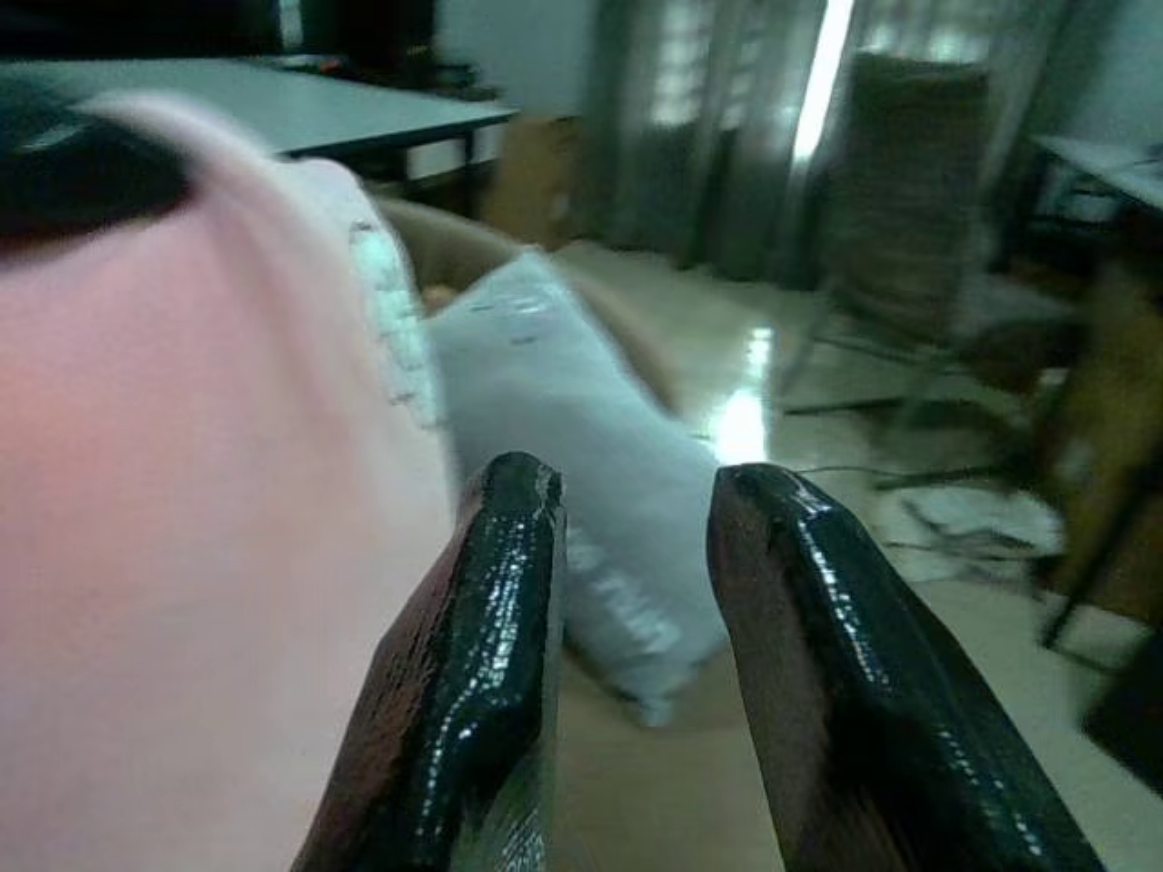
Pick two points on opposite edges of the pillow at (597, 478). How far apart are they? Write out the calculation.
True span ≈ 38.6 cm
Edges: (476, 285), (708, 656)
Apparent span = √((708 − 476)² + (656 − 285)²) = 438 px
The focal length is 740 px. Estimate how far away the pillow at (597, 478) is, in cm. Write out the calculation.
Depth = focal length × true span ÷ apparent span = 740 × 38.6 ÷ 438 = 65.2 cm
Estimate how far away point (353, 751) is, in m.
0.060
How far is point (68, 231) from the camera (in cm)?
16.9
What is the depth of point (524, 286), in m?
0.690
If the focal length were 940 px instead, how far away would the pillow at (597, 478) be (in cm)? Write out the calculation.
Depth = focal length × true span ÷ apparent span = 940 × 38.6 ÷ 438 = 82.8 cm
